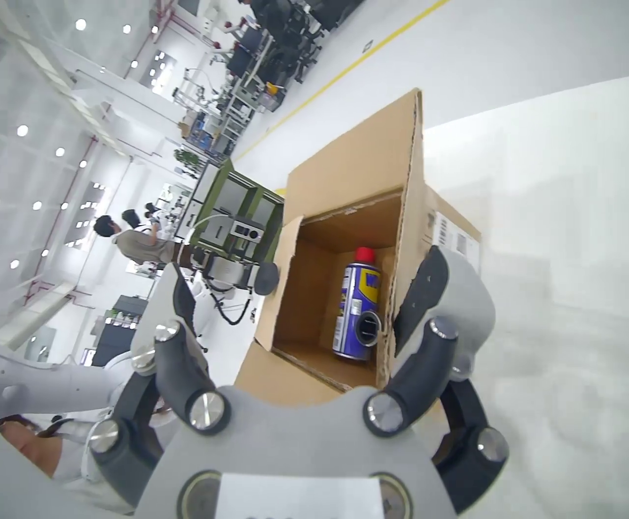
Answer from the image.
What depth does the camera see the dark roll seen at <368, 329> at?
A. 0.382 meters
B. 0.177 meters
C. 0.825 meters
A. 0.382 meters
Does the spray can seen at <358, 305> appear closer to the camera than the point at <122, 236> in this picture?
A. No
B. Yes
B. Yes
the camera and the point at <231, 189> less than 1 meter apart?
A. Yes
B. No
B. No
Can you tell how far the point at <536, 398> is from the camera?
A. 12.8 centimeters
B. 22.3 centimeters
B. 22.3 centimeters
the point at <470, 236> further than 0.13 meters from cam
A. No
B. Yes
B. Yes
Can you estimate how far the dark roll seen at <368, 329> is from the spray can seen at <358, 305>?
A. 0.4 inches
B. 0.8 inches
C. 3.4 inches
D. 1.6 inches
D. 1.6 inches
